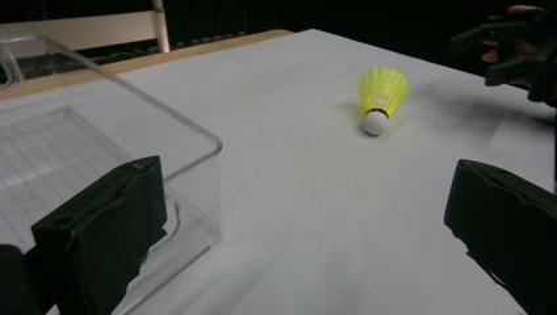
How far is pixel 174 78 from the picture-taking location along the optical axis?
0.402 metres

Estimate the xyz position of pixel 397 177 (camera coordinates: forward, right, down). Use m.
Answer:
(0.272, 0.115, 0.020)

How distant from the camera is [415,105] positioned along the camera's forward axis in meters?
0.406

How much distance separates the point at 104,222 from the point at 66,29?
1.734 metres

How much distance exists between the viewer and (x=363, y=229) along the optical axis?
0.218m

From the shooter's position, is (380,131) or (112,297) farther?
(380,131)

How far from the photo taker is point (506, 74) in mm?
307

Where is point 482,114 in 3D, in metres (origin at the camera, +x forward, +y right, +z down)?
(0.399, 0.291, -0.060)

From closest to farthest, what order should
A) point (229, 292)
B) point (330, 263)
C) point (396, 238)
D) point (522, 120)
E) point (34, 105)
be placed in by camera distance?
point (229, 292) < point (330, 263) < point (396, 238) < point (34, 105) < point (522, 120)

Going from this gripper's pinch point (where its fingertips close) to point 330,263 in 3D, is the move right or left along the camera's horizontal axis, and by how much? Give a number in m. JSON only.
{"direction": "right", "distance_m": 0.025}

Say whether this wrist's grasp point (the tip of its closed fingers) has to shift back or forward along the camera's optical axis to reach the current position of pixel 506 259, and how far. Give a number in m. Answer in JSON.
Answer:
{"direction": "back", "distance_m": 0.042}

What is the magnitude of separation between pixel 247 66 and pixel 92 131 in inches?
10.15

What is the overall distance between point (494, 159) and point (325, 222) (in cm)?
22.9

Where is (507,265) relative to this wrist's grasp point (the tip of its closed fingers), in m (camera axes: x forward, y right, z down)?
(-0.043, 0.046, 0.020)

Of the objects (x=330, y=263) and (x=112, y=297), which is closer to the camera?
(x=112, y=297)

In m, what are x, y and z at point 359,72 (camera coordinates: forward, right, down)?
(0.492, 0.142, -0.146)

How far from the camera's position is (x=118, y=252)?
0.067 meters

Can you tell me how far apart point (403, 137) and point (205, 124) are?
22.8 centimetres

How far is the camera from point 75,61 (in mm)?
244

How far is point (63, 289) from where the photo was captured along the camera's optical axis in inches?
2.20

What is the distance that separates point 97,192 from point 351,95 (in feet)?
1.280

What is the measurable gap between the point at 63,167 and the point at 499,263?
0.293 m

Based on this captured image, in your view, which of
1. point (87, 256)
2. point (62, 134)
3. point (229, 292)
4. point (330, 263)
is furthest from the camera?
point (62, 134)

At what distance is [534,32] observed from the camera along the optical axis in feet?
1.122

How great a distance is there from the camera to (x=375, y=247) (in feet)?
0.674

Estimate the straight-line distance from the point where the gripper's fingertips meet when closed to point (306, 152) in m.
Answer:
0.179

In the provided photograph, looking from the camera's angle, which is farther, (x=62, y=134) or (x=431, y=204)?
(x=62, y=134)
